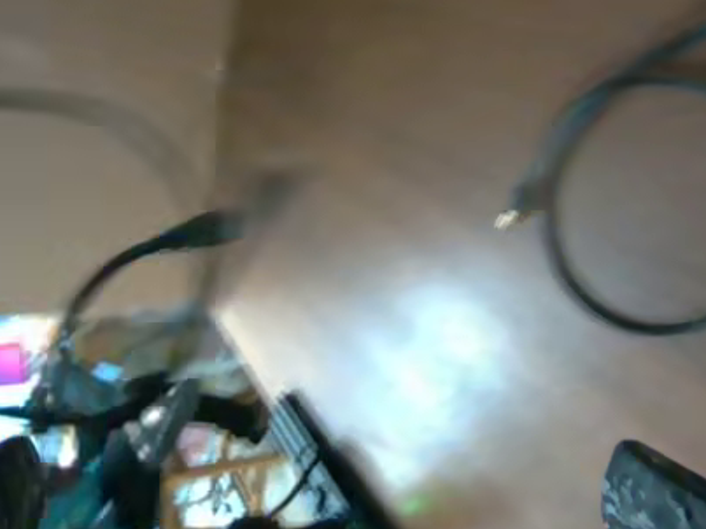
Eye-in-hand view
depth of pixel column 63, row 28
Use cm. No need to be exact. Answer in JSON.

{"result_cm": 72}

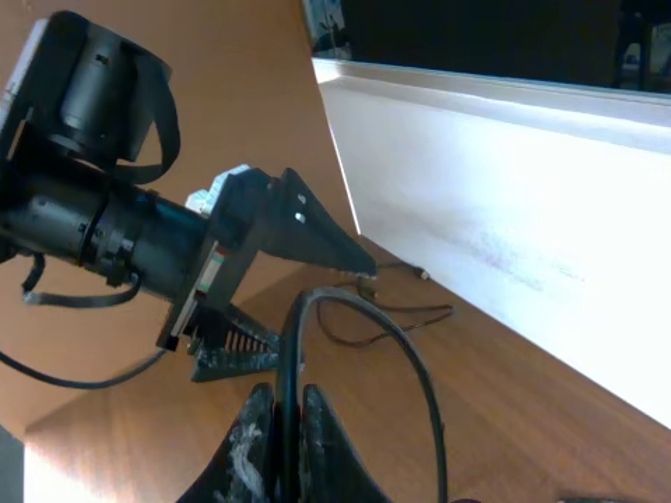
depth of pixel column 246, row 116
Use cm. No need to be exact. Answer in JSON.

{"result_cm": 84}

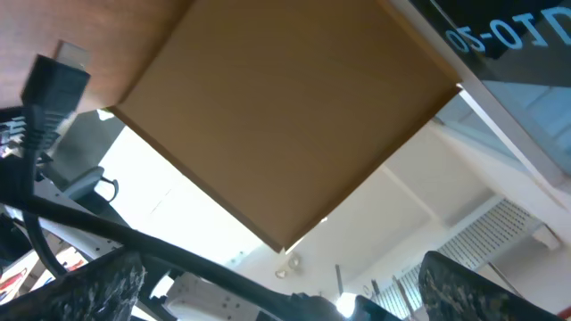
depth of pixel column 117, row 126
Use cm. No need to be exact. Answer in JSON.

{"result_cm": 256}

